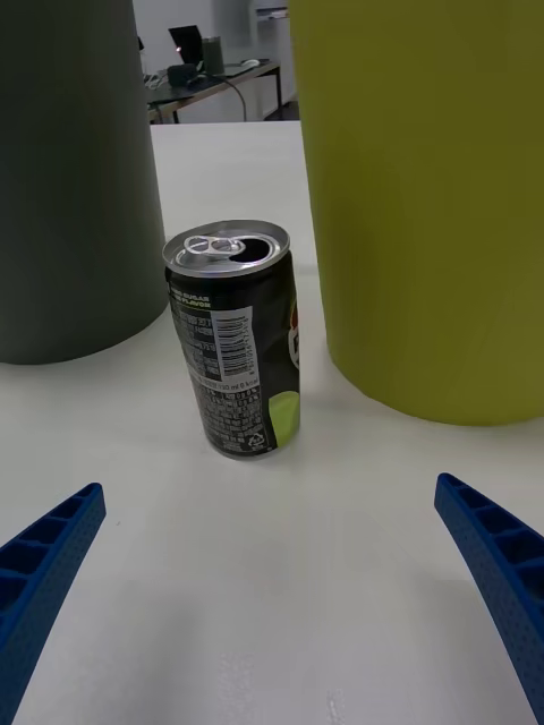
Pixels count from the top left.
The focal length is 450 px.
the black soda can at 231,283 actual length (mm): 112
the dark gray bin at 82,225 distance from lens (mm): 264
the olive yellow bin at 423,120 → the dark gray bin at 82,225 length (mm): 201
